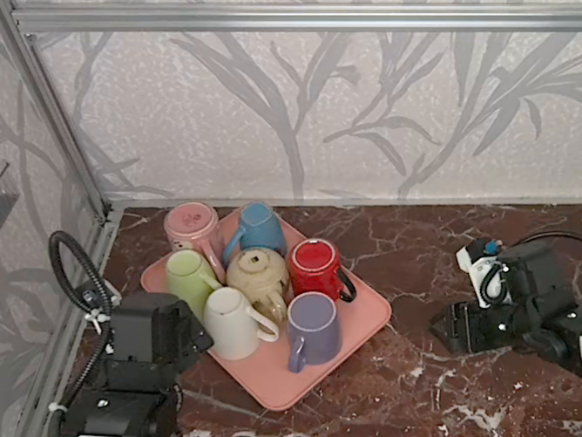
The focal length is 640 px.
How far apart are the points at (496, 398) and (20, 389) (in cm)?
75.4
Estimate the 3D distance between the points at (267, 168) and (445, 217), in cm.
35.4
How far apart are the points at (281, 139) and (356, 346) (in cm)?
41.3
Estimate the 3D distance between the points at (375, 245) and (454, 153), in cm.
23.0
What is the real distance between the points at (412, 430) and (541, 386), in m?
0.215
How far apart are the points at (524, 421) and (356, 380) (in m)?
0.260
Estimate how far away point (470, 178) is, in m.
1.247
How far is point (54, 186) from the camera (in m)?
1.138
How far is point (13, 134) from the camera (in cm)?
101.1
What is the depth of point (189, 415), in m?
0.970
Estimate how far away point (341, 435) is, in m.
0.943
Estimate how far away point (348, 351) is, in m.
1.024
